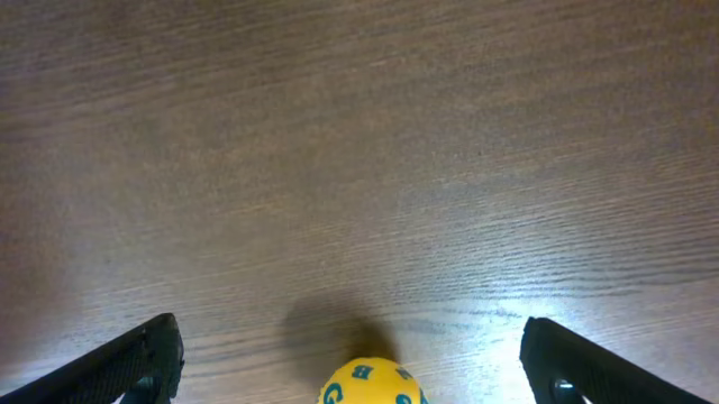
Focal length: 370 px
From the viewpoint of this photo, point (228,113) is 21 cm away.
Relative to the camera, point (83,173) sits at a depth of 21 cm.
The distance of point (561,354) from point (228,113) is about 19 cm.
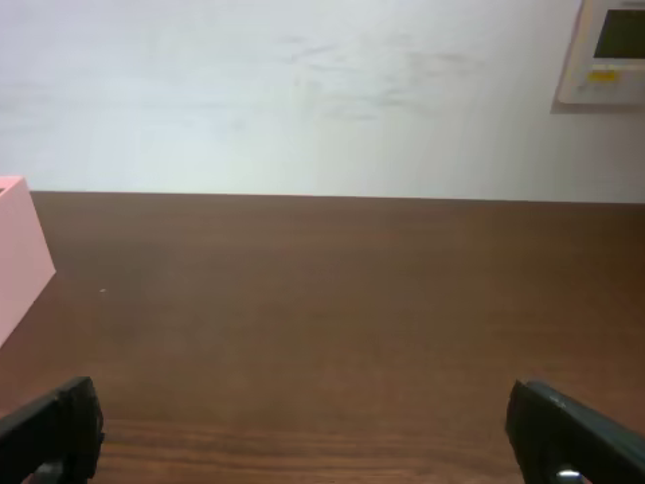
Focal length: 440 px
From the viewpoint of this photo, point (218,28) is 52 cm away.
Relative to the camera, point (393,270) sits at a depth of 47 cm.
The distance of point (218,28) from point (484,71) is about 34 cm.
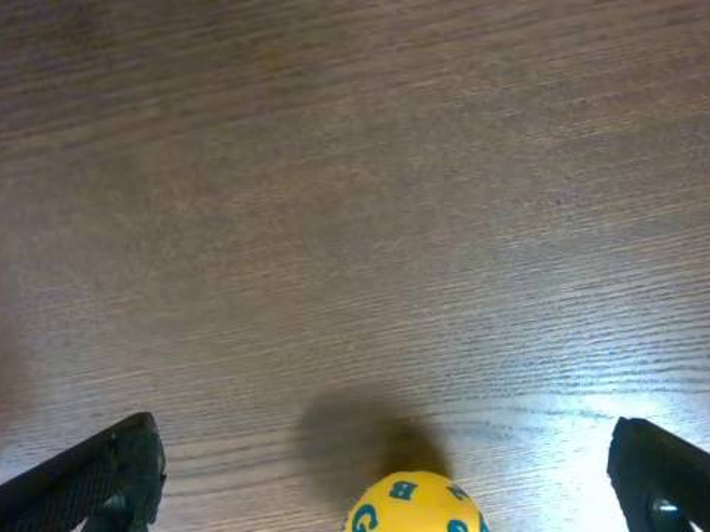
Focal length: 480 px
From the viewpoint of this photo, point (290,92) is 21 cm away.
Relative to the camera, point (688,141) sits at a depth of 20 cm.
The distance of point (290,92) from point (14,220) is about 14 cm.
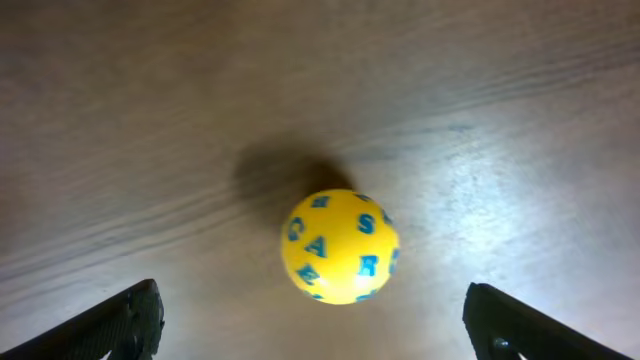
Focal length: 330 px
From the viewpoint of this photo, point (473,308) is 9 cm away.
Relative to the camera, point (590,198) sits at a depth of 23 cm.
The distance of point (363,269) from point (590,198) is about 19 cm.
